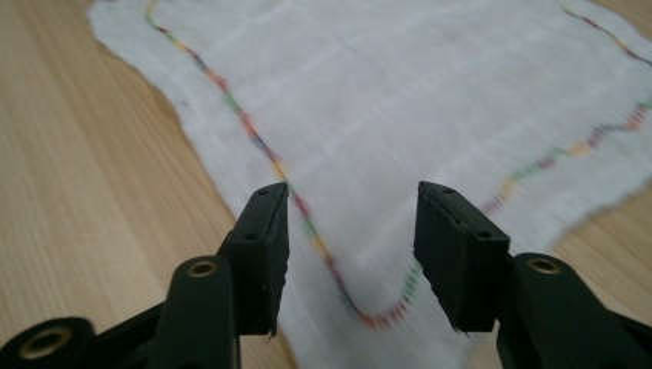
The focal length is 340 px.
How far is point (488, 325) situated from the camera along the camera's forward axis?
7.1 centimetres

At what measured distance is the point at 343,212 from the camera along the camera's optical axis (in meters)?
0.147

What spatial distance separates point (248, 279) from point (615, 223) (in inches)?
6.39

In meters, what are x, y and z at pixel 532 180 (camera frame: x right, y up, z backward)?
(0.097, 0.002, -0.156)

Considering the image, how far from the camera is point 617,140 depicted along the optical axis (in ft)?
0.551

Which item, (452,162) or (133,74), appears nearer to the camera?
(452,162)

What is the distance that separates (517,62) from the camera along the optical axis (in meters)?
0.197

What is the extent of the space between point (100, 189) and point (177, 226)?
0.043m

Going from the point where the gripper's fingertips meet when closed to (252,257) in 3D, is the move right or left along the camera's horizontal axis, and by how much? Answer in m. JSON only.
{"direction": "left", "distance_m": 0.024}

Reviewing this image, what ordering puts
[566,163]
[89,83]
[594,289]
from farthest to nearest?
[89,83] > [566,163] > [594,289]

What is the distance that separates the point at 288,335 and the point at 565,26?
0.247 meters

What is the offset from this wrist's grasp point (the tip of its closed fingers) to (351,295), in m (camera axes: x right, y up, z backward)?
(0.001, -0.037, -0.018)

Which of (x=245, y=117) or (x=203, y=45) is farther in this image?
(x=203, y=45)

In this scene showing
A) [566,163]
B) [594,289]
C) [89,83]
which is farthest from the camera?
[89,83]

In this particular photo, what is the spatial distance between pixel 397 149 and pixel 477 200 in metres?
0.043

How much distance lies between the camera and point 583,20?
0.217 m

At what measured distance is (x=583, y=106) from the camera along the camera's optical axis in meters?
0.179

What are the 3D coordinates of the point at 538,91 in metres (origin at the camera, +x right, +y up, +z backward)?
(0.119, 0.052, -0.185)

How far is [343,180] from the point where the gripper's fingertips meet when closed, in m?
0.044

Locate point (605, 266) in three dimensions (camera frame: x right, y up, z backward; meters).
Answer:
(0.115, -0.034, -0.136)

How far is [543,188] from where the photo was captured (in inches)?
6.06

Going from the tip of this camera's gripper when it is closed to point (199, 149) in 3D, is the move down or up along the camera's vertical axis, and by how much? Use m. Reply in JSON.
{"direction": "up", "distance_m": 0.023}

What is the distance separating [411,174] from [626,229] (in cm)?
9.4

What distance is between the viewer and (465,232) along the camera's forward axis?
7.0 centimetres

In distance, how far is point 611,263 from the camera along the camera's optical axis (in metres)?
0.137

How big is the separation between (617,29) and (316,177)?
8.68 inches

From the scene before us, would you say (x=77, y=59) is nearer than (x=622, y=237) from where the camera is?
No
